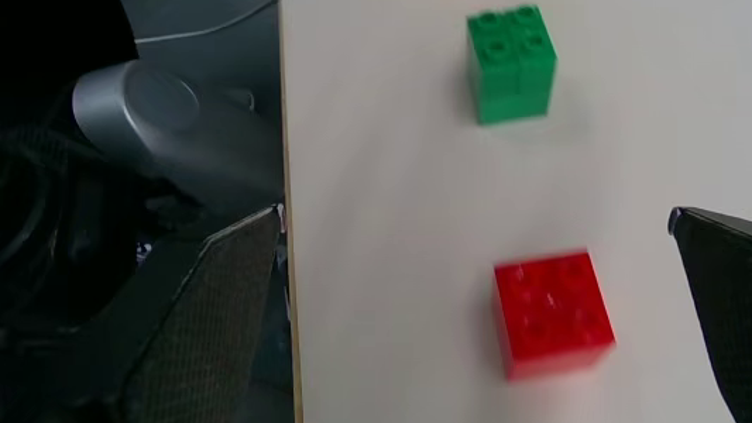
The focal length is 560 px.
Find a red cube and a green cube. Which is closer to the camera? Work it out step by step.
Red cube: pixel (553, 325), depth ≈ 16.5 cm
Green cube: pixel (512, 51), depth ≈ 21.6 cm
Compare the depths: 16.5 < 21.6
Answer: red cube
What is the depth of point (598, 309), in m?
0.167
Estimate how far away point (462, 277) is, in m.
0.210
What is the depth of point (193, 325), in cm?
6.6
